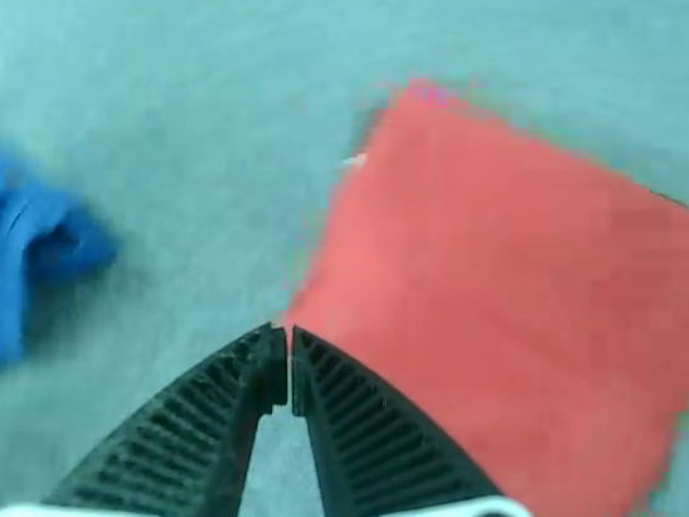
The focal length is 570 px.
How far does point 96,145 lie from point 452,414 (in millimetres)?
221

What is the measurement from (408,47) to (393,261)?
13.5cm

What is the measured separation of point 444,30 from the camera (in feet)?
1.047

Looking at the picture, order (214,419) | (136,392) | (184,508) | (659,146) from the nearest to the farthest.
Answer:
(184,508)
(214,419)
(136,392)
(659,146)

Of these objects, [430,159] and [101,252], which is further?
[101,252]

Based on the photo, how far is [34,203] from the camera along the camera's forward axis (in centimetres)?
26.6

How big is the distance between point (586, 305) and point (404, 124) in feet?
0.370

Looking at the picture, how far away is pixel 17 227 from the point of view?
0.854 feet

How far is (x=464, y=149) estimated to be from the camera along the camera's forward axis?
0.260 meters

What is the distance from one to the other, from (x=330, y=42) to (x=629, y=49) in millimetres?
167

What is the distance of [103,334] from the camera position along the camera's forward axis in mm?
289

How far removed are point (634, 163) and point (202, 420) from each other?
0.303 metres

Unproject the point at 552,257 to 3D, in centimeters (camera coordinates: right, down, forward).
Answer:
(9.1, 0.0, 25.6)

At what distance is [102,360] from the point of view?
0.947 ft

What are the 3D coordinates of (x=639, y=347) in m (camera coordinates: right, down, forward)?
(0.127, 0.038, 0.252)

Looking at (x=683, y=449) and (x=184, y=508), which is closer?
(x=184, y=508)

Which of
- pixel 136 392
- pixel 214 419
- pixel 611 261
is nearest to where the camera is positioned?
pixel 214 419

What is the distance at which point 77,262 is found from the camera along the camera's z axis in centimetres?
28.5

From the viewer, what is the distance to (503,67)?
32.1 cm

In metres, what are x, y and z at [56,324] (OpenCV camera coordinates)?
(-0.147, 0.034, 0.288)

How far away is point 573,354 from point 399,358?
2.98 inches

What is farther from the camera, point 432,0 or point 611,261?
point 432,0

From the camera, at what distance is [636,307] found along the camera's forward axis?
25.4 cm
